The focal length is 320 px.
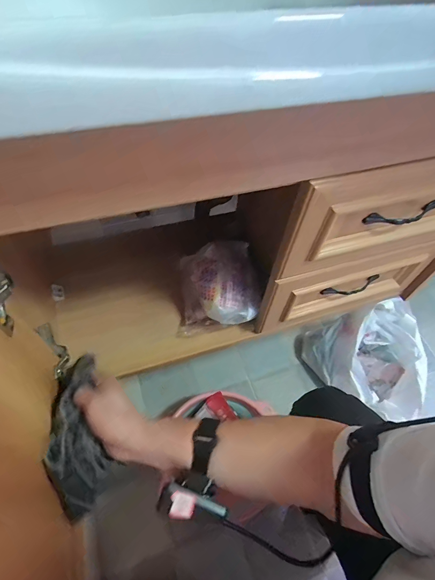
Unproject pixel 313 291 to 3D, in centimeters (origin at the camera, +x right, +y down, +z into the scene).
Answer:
(17.2, 0.2, 58.4)

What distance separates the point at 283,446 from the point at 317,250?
25.8 cm

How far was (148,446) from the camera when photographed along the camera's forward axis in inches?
14.67

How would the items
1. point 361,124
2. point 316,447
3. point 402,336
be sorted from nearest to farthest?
1. point 316,447
2. point 361,124
3. point 402,336

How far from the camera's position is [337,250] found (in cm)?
49.0

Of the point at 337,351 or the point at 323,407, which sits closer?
the point at 323,407

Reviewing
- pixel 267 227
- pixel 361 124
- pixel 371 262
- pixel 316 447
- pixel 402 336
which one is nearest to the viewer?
pixel 316 447

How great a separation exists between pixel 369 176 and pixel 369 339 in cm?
59.8

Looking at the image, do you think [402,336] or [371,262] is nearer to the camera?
[371,262]

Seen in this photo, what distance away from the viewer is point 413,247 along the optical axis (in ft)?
1.865

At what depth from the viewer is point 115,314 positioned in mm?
683

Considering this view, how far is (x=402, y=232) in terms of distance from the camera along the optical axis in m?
0.513

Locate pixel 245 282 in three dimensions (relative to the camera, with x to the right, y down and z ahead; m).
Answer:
(0.052, -0.015, 0.615)

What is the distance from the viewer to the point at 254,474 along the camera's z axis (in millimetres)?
371

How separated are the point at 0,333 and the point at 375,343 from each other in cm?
83.1

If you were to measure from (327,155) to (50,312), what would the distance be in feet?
1.795

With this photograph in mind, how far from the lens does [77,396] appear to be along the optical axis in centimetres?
41.5

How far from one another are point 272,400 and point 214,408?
18.7cm

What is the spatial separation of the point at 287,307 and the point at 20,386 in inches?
16.37

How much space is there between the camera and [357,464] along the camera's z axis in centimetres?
29.7

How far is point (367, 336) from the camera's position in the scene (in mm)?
857

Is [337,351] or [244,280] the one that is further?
[337,351]

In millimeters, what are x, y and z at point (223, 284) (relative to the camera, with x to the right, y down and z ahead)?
(11, -10, 589)
